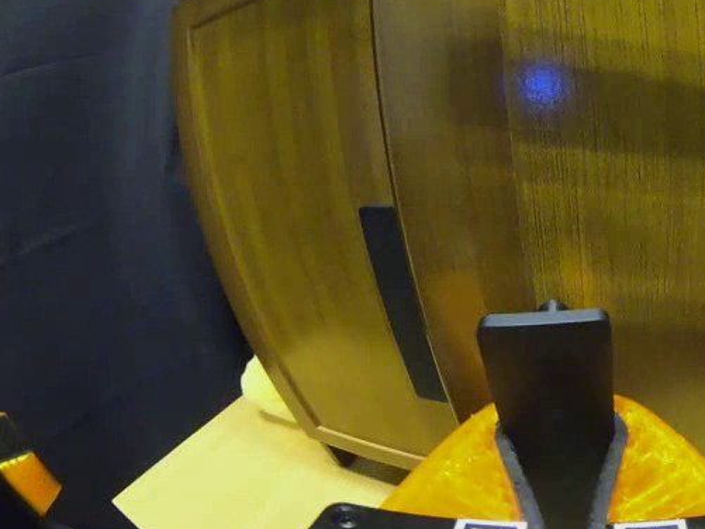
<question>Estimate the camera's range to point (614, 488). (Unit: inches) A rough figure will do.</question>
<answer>3</answer>
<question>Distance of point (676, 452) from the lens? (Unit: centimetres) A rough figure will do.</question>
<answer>8</answer>
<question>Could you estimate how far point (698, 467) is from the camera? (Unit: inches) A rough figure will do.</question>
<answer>3</answer>
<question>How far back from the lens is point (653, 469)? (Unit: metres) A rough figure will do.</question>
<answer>0.07</answer>
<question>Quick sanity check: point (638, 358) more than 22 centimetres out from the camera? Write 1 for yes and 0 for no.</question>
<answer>0</answer>
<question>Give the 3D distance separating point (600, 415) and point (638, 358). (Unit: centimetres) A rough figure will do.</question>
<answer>4</answer>
